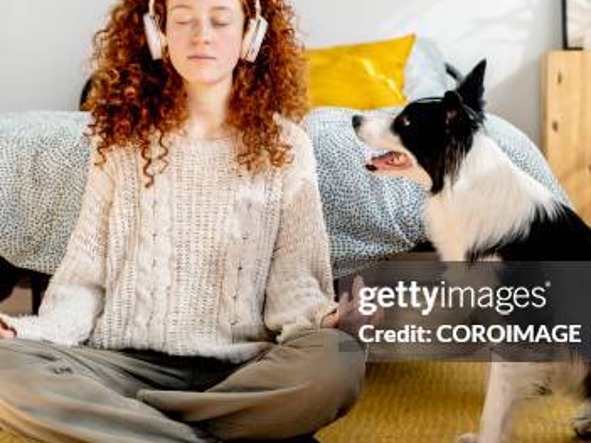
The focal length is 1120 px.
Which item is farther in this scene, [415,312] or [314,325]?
[415,312]

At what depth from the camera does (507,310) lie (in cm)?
167

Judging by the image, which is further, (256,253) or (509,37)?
(509,37)

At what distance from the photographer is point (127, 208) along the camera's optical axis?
1.79 m

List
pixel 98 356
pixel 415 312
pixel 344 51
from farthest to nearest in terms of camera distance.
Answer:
pixel 344 51, pixel 415 312, pixel 98 356

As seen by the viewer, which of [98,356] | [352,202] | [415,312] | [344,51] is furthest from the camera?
[344,51]

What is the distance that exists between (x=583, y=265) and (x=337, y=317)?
38cm

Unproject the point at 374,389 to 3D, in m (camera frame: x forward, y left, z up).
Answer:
(2.39, -0.17, -0.36)

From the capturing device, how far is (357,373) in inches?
64.6

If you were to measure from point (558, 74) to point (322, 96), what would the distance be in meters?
0.78

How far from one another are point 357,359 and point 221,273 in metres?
0.28

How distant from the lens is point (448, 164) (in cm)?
169

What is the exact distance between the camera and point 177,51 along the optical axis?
5.78ft

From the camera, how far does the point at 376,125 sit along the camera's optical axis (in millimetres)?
1736

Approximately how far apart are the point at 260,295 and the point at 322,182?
1.61 ft

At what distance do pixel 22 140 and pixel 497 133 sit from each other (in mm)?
986

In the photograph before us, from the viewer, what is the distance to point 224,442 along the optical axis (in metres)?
1.65

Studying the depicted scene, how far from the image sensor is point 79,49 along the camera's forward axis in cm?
411

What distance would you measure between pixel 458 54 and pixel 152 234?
2.52 m

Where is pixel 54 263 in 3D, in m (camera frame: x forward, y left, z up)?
(2.22, 0.48, -0.08)

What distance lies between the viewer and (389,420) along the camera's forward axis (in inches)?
82.2

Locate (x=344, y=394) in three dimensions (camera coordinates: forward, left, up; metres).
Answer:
(1.61, -0.07, -0.25)

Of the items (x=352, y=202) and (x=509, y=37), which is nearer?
(x=352, y=202)
